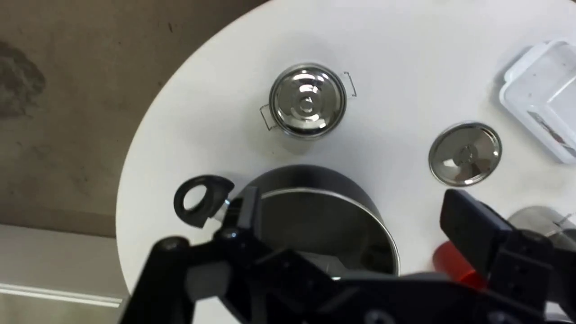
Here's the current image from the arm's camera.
Question: Tell me the distance between the small round shiny silver lid at (308, 97) and the surface at (452, 47). (in cm) A rough figure will do. Number only.
Answer: 20

Question: Range to the small round shiny silver lid at (308, 97) (cm)? A rough figure will do. Number only.
Answer: 41

Question: Tell me how far into the scene the surface at (46, 177) sits, measured from the camera. (in cm) A rough figure will do. Number only.
Answer: 144

Question: Camera distance of the surface at (452, 47) (cm)? A rough figure will do. Number only.
Answer: 42

Question: is the surface at (54, 154) more distant from the lens than the surface at (537, 118)
Answer: Yes

Question: Less than 72 cm from the camera: is that where the surface at (335, 166) is?
Answer: Yes

